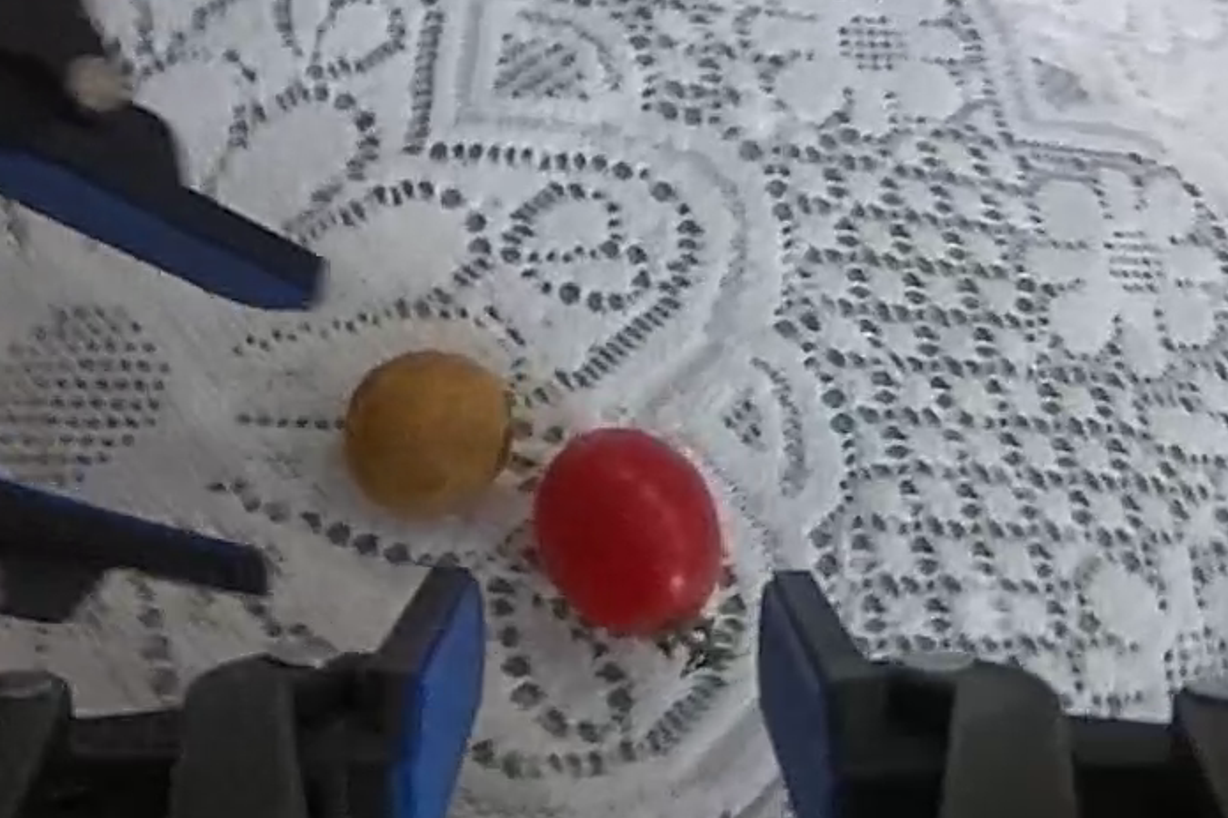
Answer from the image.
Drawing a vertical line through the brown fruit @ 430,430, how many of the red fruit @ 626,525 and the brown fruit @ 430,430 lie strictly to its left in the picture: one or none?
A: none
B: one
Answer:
A: none
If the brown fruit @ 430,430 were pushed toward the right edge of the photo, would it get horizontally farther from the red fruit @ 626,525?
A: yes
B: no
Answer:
B: no
